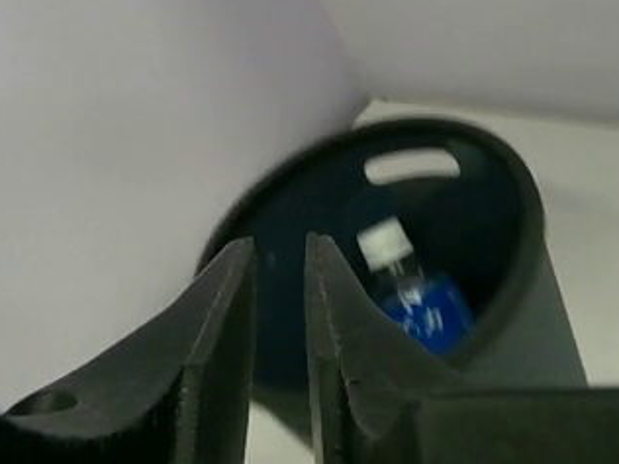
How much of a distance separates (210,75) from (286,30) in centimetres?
11.1

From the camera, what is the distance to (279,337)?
43.1 cm

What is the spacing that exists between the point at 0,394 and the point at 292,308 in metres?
0.39

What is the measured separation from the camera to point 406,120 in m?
0.46

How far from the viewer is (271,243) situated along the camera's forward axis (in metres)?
0.47

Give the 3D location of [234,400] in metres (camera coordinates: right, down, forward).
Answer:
(-0.012, 0.026, 0.122)

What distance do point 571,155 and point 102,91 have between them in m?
0.44

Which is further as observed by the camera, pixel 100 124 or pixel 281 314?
pixel 100 124

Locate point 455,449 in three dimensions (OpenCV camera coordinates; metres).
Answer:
(0.006, 0.009, 0.034)

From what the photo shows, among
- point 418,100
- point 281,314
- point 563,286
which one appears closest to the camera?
point 281,314

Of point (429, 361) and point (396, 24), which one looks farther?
point (396, 24)

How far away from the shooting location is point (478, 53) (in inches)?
30.55

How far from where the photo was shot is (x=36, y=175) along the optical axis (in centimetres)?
68.8

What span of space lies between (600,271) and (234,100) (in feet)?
1.32

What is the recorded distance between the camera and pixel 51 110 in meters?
0.68

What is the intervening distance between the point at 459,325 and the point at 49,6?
17.53 inches

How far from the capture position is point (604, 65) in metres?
0.69

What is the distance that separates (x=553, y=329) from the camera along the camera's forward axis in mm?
385

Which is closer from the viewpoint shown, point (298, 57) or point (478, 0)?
point (478, 0)

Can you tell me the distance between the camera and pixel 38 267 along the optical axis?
2.338ft

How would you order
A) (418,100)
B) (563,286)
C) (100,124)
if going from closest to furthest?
(563,286), (100,124), (418,100)

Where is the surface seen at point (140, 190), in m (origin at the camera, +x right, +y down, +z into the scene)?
(-0.167, -0.041, 0.764)
